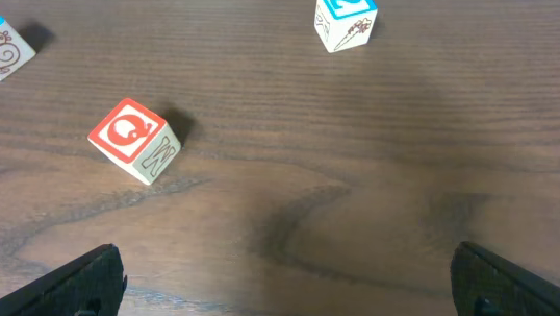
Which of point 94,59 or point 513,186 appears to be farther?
point 94,59

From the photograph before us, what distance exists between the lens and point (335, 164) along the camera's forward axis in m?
0.20

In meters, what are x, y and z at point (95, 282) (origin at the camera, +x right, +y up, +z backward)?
(-0.046, -0.031, -0.086)

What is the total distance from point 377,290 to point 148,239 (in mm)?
121

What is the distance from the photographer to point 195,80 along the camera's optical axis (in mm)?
221

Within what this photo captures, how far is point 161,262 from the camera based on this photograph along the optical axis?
176mm

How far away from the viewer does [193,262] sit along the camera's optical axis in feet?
0.58

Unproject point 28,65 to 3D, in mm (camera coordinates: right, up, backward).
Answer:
(-172, 63, -227)

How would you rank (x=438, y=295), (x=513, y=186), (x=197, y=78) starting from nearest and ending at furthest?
(x=438, y=295)
(x=513, y=186)
(x=197, y=78)

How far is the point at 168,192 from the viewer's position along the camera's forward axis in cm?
19.1

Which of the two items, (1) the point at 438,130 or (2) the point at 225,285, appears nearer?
(2) the point at 225,285

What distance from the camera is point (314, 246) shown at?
178 millimetres

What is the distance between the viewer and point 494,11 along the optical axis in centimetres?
24.4

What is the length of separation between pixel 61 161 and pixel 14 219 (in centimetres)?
3.8

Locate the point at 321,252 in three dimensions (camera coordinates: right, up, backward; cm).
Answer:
(2.1, -4.9, -17.7)

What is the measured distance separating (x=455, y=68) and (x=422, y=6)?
58mm

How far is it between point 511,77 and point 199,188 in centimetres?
21.3

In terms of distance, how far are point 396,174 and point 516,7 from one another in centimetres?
17.3

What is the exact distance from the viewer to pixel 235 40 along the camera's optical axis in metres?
0.23

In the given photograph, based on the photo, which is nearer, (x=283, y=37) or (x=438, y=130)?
(x=438, y=130)

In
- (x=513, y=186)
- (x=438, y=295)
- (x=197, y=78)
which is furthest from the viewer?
(x=197, y=78)

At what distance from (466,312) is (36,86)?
26.2cm

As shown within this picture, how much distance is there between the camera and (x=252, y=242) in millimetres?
179
